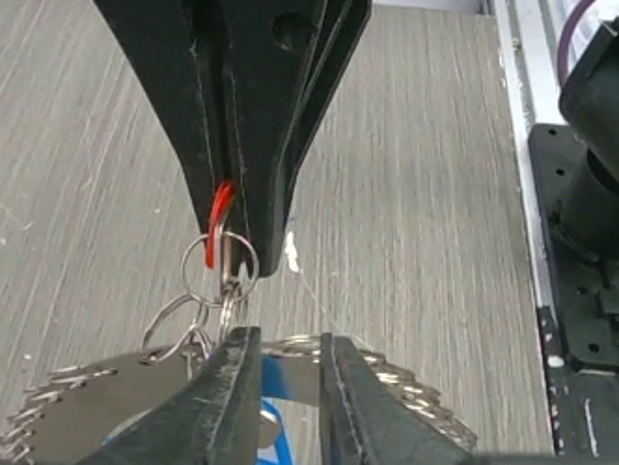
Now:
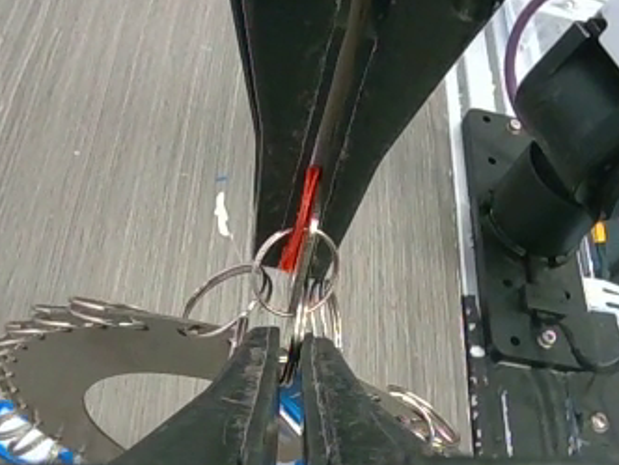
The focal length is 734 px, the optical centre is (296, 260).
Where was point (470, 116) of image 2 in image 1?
[535, 131]
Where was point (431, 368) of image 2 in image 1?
[506, 381]
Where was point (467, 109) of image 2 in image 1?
[532, 125]
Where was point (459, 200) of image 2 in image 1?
[529, 215]
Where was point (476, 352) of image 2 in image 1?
[554, 362]
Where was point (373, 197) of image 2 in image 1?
[440, 220]
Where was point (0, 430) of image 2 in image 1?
hidden
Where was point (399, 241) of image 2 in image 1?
[468, 261]
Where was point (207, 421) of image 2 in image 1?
on the gripper
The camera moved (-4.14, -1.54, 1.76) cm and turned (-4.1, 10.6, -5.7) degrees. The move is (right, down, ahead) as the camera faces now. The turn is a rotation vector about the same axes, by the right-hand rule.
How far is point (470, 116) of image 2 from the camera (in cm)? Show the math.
In image 1: (535, 131)
Lens distortion: small
Without the rotation = (535, 131) rotated by (4.1, -10.6, 5.7) degrees = (408, 100)
Parallax in x = 408 - 470 = -62 px
Pixels from centre = 408 - 296 = 112 px
Depth = (focal length × move right - pixels from centre × move ahead) / parallax = (734 × (-4.14) - 112 × 1.76) / (-62) = (-3038.76 - 197.12) / (-62) = -3235.88 / (-62) = 52.2 cm
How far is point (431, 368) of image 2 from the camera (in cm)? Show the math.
In image 1: (506, 381)
Lens distortion: small
Without the rotation = (506, 381) rotated by (4.1, -10.6, 5.7) degrees = (354, 337)
Parallax in x = 354 - 431 = -77 px
Pixels from centre = 354 - 296 = 58 px
Depth = (focal length × move right - pixels from centre × move ahead) / parallax = (734 × (-4.14) - 58 × 1.76) / (-77) = (-3038.76 - 102.08) / (-77) = -3140.84 / (-77) = 40.8 cm
